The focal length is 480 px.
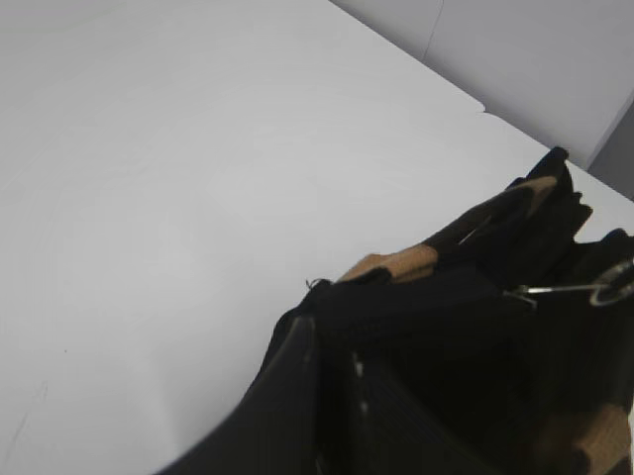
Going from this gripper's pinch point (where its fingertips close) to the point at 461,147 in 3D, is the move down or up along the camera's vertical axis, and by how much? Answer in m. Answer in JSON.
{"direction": "up", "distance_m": 0.124}

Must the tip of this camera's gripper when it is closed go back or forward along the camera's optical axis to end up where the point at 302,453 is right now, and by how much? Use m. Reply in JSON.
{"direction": "back", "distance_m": 0.055}

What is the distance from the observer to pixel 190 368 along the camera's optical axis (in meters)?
0.32

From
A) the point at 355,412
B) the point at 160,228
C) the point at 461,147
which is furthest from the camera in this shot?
the point at 461,147

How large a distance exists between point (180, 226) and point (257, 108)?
22.2 cm

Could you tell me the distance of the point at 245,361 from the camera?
330 mm

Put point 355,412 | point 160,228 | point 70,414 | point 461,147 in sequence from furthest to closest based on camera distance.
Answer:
point 461,147 → point 160,228 → point 70,414 → point 355,412

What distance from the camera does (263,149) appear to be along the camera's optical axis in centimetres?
51.5

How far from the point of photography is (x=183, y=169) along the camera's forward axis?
464mm

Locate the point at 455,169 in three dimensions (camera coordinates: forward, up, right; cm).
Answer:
(54.8, 6.1, 15.2)

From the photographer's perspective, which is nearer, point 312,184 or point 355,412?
point 355,412

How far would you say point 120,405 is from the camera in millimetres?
290

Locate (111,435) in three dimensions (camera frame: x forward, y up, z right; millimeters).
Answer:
(278, -120, -118)

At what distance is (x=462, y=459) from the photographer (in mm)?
66

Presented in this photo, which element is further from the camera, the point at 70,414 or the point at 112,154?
the point at 112,154

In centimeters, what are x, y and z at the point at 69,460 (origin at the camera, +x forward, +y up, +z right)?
(26.7, -12.9, -13.6)

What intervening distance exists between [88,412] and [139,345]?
49 millimetres

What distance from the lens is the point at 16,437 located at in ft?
0.89

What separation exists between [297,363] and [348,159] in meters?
0.45

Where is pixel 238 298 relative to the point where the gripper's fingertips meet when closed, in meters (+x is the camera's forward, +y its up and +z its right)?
(0.246, -0.024, -0.064)

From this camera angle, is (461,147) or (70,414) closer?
(70,414)

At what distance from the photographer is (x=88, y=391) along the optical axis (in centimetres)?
29.2

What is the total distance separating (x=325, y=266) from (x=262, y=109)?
10.00 inches

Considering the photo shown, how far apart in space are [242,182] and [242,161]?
0.114 ft

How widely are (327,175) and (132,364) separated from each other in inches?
10.53

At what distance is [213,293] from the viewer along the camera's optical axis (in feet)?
1.20

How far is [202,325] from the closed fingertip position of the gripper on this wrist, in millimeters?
241
